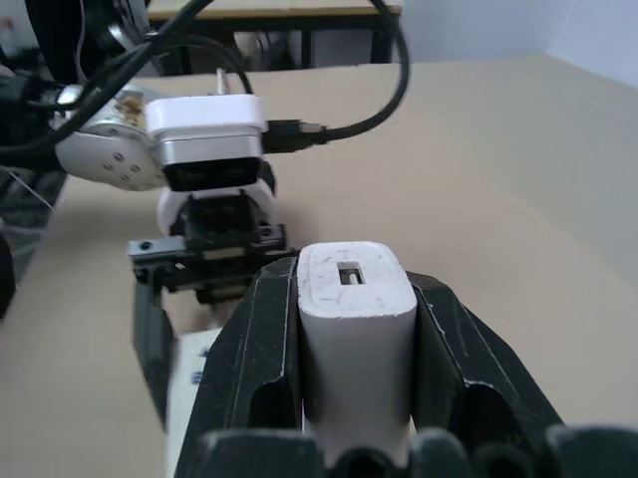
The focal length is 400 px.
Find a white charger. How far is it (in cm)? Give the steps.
Location: (357, 299)
Edge pixels: (305, 354), (411, 353)
Apparent size = √((411 - 305)² + (354 - 353)²) = 106 px
Actual size ≈ 1.9 cm
Distance = focal length × actual size / apparent size = 400 × 1.9 / 106 = 7.2 cm
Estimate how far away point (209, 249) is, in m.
0.20
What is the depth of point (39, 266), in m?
0.28
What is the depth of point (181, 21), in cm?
17.2
